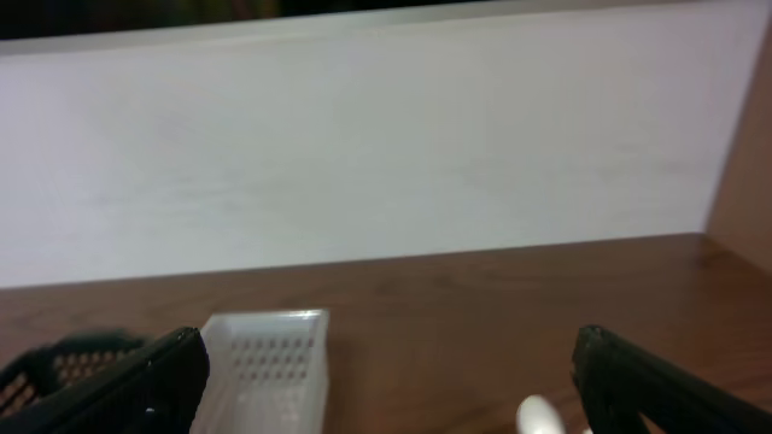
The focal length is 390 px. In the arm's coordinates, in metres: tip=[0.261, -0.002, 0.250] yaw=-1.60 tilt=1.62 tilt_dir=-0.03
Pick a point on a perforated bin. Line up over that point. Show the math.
Perforated bin: pixel (267, 385)
Spot straight below the gripper: below the picture
Gap right in the picture ≈ -0.150 m
Gap up in the picture ≈ 0.242 m
Picture right, in the arm's axes = (cos(yaw), sin(yaw)) = (cos(-1.60), sin(-1.60)) = (-0.029, -1.000)
Picture up, in the arm's axes = (-sin(yaw), cos(yaw)) = (1.000, -0.029)
Move = gap right × picture right + gap up × picture up = -0.150 × (-0.029, -1.000) + 0.242 × (1.000, -0.029) = (0.246, 0.143) m
Target = tip + move = (0.261, -0.002) + (0.246, 0.143) = (0.507, 0.141) m
Length of the move = √(0.246² + 0.143²) = 0.285 m
Lined up to begin with (within 0.02 m)? 0.285 ≥ 0.02, so no
